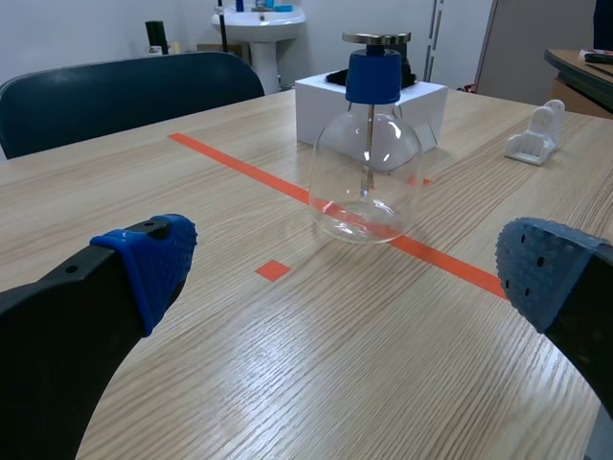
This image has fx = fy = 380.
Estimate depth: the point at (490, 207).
About 36.6 centimeters.

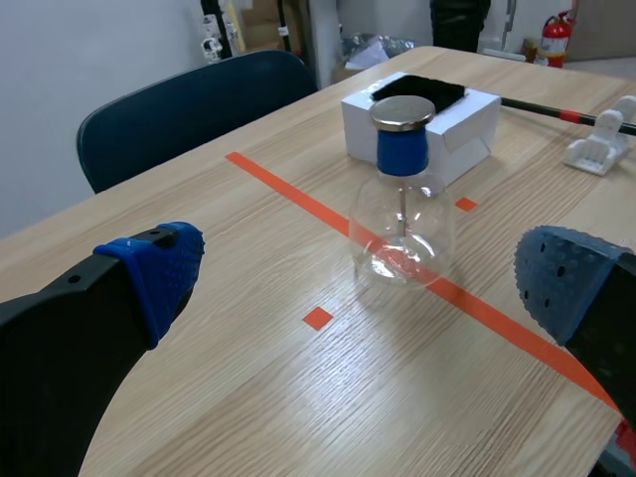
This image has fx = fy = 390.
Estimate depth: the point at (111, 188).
About 54.7 centimeters.

